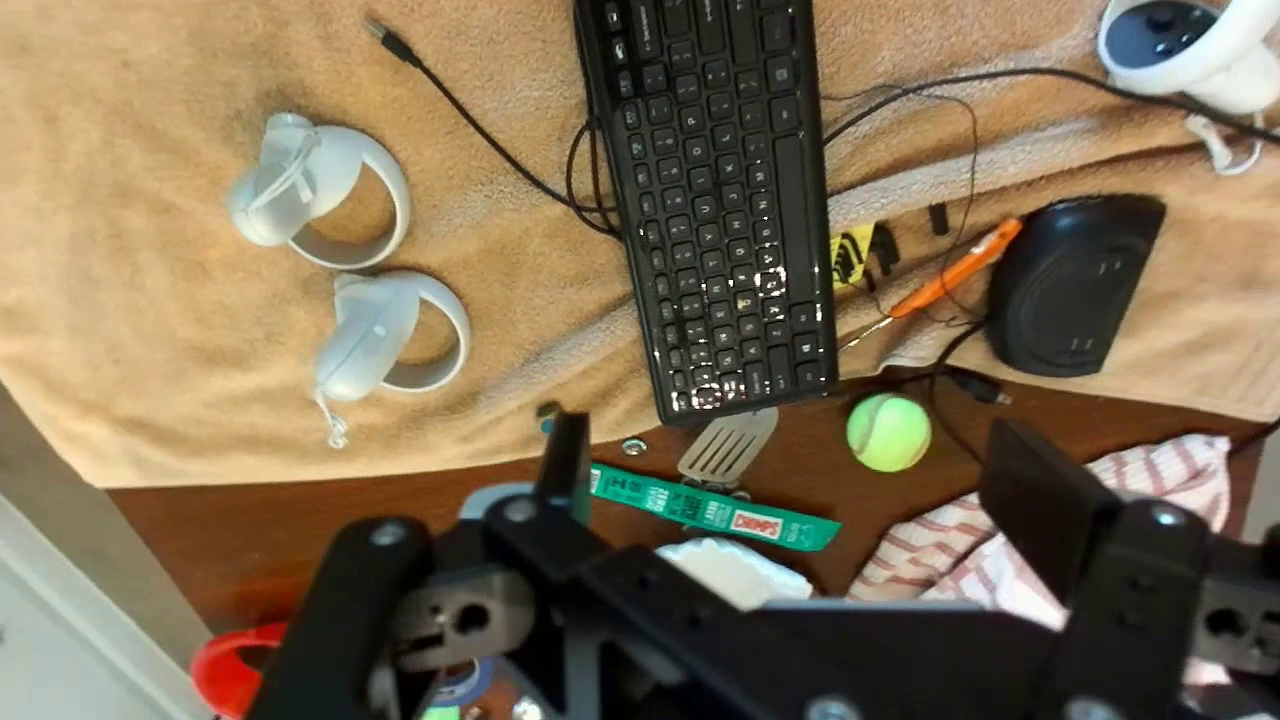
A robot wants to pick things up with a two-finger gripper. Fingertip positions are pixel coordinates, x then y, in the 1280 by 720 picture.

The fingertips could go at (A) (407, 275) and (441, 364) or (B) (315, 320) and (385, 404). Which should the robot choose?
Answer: B

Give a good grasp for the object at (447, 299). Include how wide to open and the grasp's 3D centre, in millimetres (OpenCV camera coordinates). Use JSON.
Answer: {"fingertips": [[326, 306], [399, 406]], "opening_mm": 80, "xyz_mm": [-179, -3, 467]}

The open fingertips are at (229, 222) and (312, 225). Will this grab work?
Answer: Yes

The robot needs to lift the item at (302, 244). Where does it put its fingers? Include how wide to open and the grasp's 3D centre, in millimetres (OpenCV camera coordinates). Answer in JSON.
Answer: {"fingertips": [[218, 222], [323, 218]], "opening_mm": 60, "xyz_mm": [-215, -82, 420]}

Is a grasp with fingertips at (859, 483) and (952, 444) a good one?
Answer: No

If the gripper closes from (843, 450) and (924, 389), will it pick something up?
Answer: Yes

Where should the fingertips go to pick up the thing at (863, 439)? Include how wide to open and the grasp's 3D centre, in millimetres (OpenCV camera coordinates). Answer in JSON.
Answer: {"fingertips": [[836, 443], [932, 400]], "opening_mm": 83, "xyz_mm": [194, 49, 599]}

